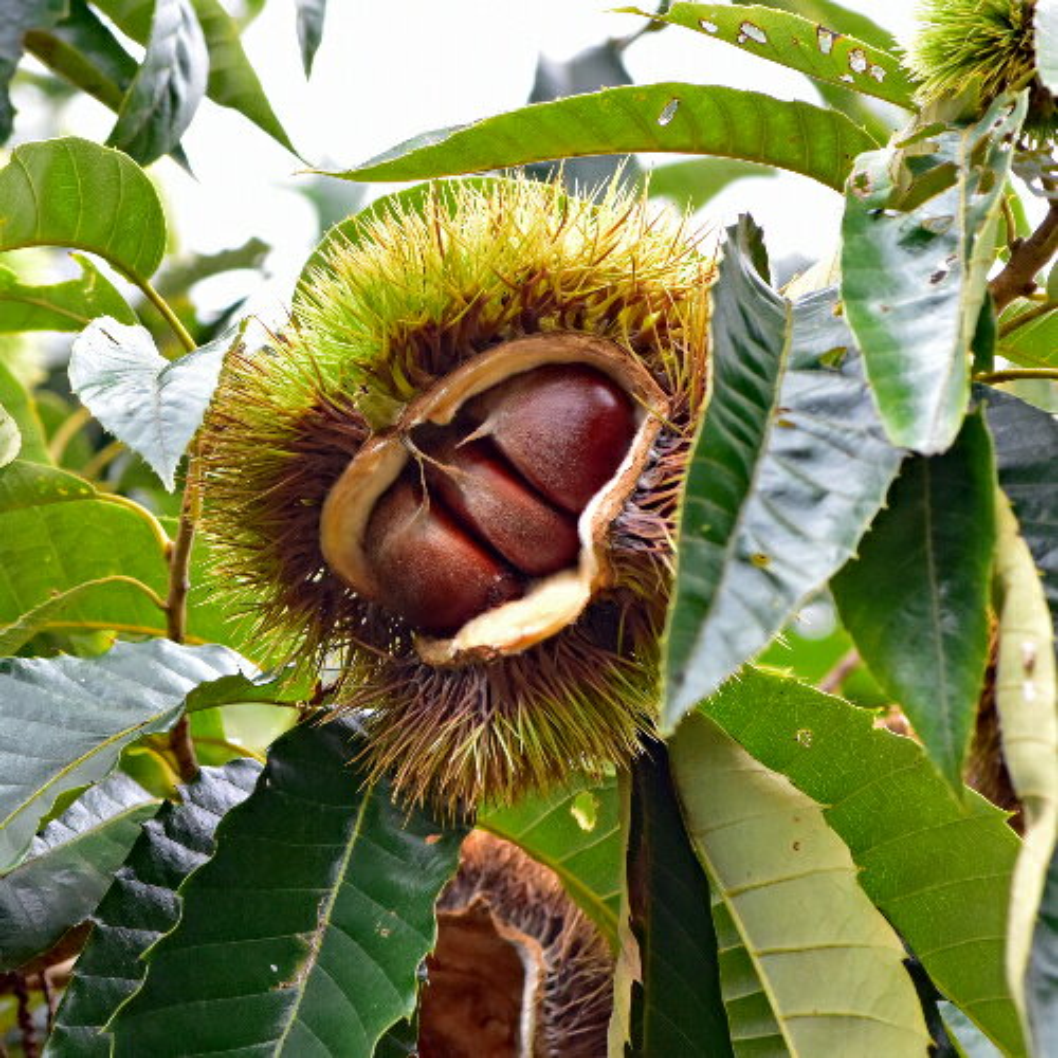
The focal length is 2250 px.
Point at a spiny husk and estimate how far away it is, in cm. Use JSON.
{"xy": [369, 384], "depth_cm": 36.7}
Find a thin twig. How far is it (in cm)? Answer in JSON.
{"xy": [183, 606], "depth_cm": 42.9}
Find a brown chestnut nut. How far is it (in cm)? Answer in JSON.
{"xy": [559, 428], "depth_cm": 36.0}
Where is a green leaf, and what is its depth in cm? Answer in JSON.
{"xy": [633, 134], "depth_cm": 39.1}
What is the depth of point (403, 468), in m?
0.370
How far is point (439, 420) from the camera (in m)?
0.366
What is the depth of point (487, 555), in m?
0.362
